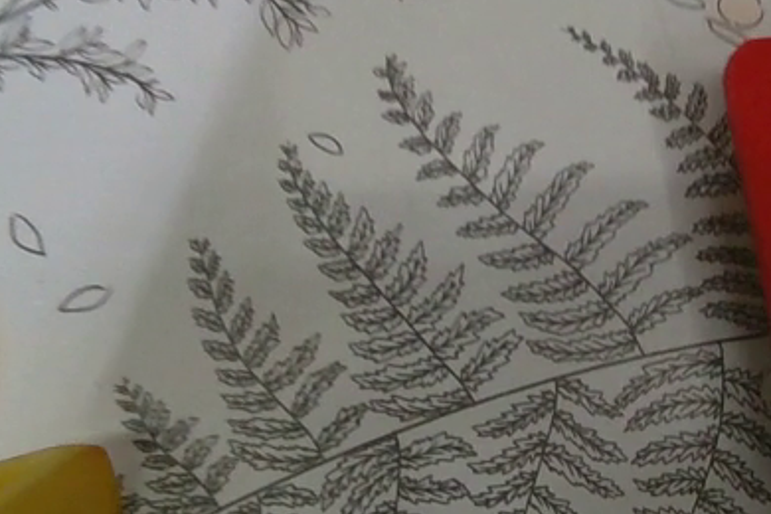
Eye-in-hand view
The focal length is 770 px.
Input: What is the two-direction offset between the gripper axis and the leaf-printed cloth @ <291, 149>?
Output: 3.0 centimetres left and 2.9 centimetres up
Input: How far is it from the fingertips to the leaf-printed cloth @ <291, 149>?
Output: 5.4 centimetres
